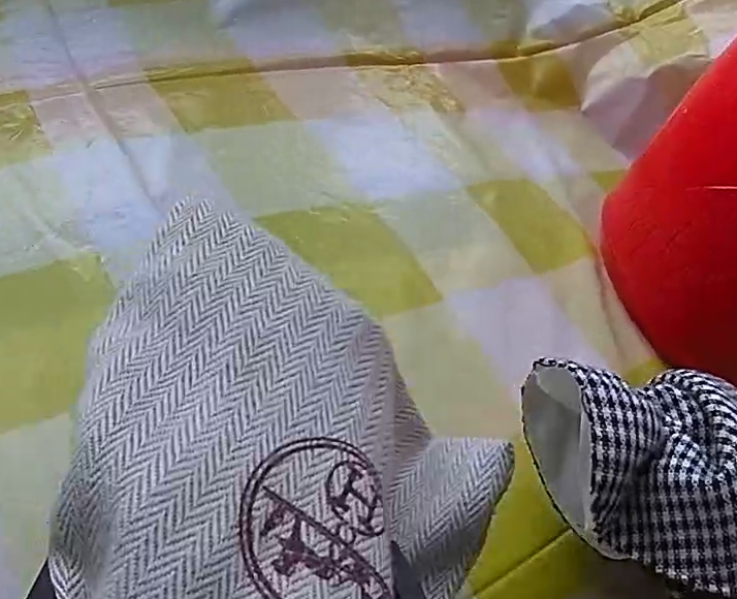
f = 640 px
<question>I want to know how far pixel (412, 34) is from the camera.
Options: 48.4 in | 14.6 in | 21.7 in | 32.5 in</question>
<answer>14.6 in</answer>
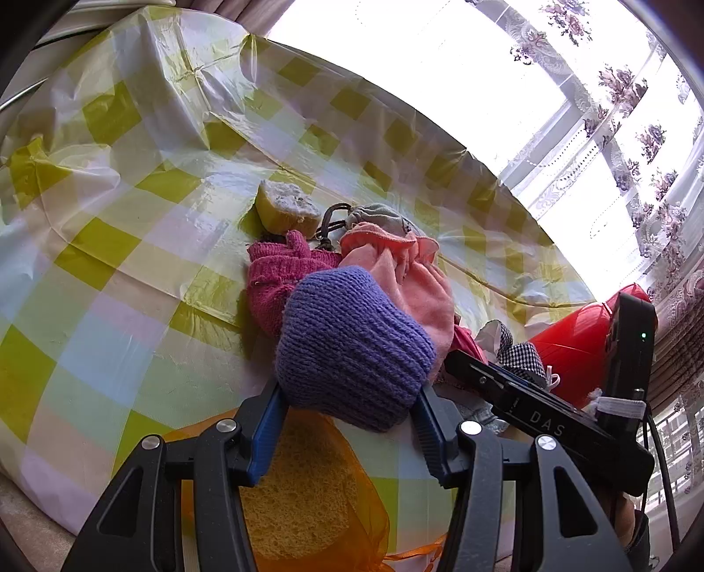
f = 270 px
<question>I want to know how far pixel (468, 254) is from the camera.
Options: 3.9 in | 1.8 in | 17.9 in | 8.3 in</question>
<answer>17.9 in</answer>
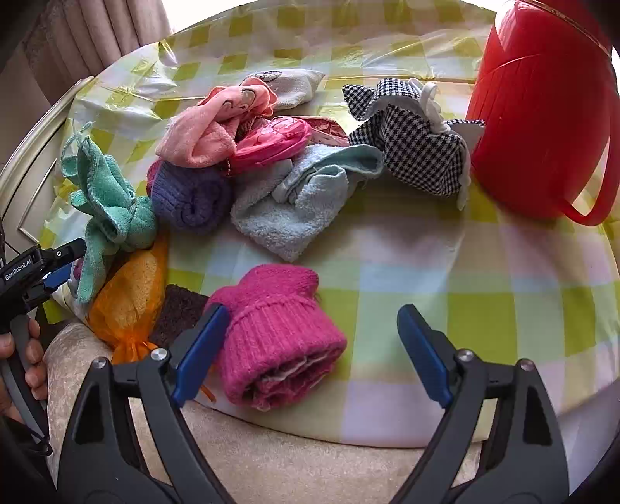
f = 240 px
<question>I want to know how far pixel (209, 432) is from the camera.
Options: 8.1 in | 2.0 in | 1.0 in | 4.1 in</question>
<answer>4.1 in</answer>
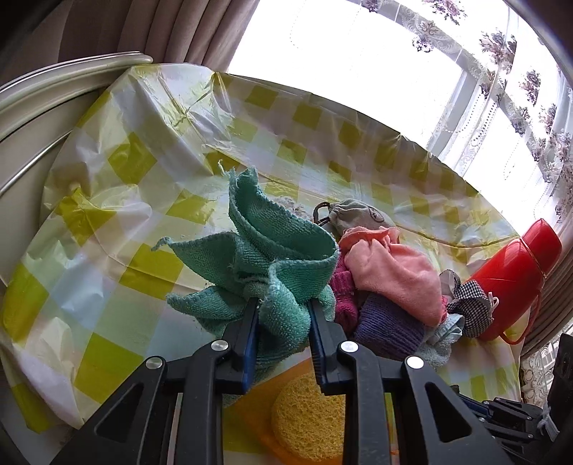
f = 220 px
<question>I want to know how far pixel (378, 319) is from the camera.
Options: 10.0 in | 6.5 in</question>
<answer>6.5 in</answer>
